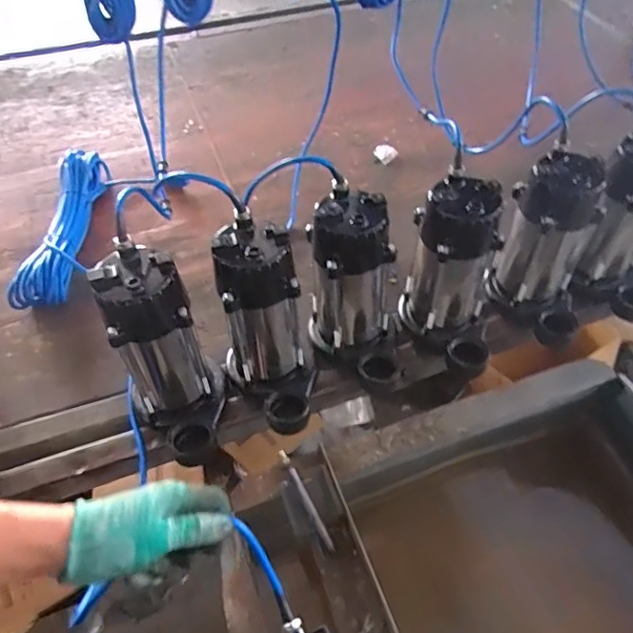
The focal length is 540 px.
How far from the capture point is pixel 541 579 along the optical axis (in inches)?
28.80

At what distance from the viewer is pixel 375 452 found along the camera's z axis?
0.670 meters

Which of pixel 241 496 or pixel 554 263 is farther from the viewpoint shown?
pixel 554 263

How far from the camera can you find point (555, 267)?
0.754 meters

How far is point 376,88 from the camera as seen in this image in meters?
1.281

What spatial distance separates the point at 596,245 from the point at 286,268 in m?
0.479

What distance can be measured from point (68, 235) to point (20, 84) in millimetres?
546

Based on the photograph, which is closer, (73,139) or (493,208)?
(493,208)

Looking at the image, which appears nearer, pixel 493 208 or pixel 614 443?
pixel 493 208

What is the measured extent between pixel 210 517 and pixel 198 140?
82.3 centimetres

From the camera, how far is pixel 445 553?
0.764 metres

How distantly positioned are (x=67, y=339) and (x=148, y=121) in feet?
1.706

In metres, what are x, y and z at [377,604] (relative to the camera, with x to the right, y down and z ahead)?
(0.064, 0.303, 0.566)

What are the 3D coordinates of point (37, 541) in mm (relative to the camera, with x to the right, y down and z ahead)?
(-203, 164, 393)

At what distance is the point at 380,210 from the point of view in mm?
609

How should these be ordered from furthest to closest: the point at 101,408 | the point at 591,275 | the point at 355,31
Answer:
the point at 355,31 → the point at 591,275 → the point at 101,408

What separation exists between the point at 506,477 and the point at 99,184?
82.8cm

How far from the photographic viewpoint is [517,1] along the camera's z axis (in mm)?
1373

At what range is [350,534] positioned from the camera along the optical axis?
598mm

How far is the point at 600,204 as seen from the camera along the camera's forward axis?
2.206ft

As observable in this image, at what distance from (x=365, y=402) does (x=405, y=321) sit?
710 mm

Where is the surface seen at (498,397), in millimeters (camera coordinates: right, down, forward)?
(239, 106, 708)

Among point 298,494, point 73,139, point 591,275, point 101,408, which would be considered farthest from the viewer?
point 73,139
